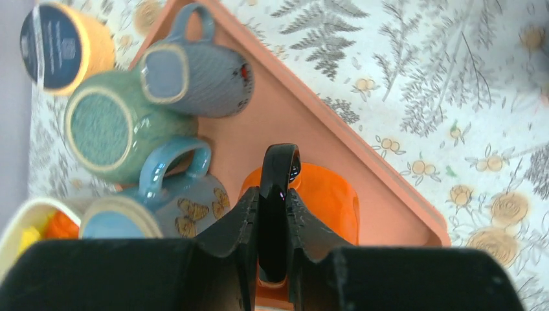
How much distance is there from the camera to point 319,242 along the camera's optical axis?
0.253ft

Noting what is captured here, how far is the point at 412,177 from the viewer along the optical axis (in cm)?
26.4

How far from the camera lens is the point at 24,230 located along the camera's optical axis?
322 millimetres

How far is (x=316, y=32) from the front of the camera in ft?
0.88

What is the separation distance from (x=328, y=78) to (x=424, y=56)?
8.6 centimetres

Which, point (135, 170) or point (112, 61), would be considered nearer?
point (135, 170)

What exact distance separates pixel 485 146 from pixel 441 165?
39 mm

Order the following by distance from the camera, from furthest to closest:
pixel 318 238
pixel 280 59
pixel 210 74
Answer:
pixel 280 59 > pixel 210 74 > pixel 318 238

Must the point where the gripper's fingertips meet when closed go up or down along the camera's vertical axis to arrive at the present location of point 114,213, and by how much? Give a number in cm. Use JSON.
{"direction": "down", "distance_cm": 2.2}

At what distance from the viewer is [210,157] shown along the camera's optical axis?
28.7cm

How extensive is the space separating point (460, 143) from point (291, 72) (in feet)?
0.56

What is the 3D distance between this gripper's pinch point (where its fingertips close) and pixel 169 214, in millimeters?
107

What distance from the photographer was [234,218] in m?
0.10

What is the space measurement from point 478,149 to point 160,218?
0.27m

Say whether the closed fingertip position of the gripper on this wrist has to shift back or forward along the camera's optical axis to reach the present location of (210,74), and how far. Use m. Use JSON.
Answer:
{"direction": "forward", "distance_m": 0.066}

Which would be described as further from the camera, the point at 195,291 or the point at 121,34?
the point at 121,34

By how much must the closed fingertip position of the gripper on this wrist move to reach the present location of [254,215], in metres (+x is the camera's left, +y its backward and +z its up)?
(0.006, 0.047, -0.002)

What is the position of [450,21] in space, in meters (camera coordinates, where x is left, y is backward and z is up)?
(-0.149, -0.235, 0.117)

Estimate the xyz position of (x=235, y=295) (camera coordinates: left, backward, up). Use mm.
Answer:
(9, -62, -31)

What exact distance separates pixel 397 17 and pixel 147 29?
268mm

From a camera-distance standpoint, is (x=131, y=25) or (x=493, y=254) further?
(x=131, y=25)

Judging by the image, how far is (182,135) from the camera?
259mm

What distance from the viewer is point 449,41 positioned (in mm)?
238

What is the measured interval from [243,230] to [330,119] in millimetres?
173

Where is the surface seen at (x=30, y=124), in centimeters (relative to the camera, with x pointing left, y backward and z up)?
(35.9, -40.1, 4.9)

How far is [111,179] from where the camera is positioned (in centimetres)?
23.9

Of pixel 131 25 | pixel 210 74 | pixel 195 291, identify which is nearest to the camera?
pixel 195 291
